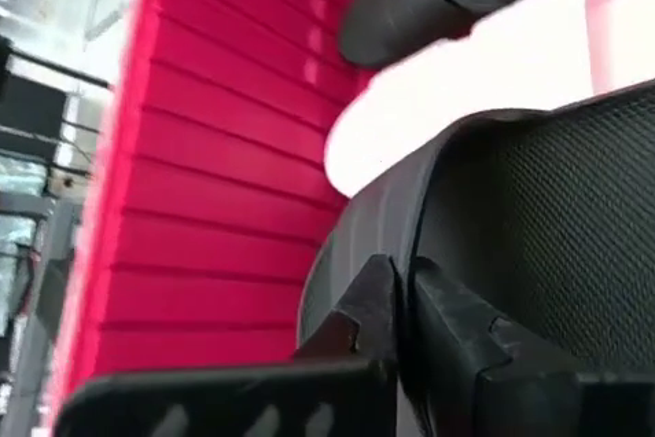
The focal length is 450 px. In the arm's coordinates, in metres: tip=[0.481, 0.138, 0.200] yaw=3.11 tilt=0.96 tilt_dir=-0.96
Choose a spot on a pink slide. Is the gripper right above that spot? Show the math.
Pink slide: pixel (599, 33)
Going straight down, the gripper lands at: (516, 300)
Offset right in the picture ≈ 0.040 m
Offset up in the picture ≈ 0.120 m
Picture right, in the arm's axes = (cos(yaw), sin(yaw)) = (cos(3.11), sin(3.11)) = (-1.000, 0.032)
Picture up, in the arm's axes = (-sin(yaw), cos(yaw)) = (-0.032, -1.000)
Move = offset right * picture right + offset up * picture up = 0.040 * (-1.000, 0.032) + 0.120 * (-0.032, -1.000) = (-0.044, -0.119) m
Goal = tip + move = (0.481, 0.138) + (-0.044, -0.119) = (0.437, 0.019) m
Distance to move = sqrt((-0.044)^2 + (-0.119)^2) = 0.127 m
Lined up (within 0.02 m)? 0.127 >= 0.02, so no
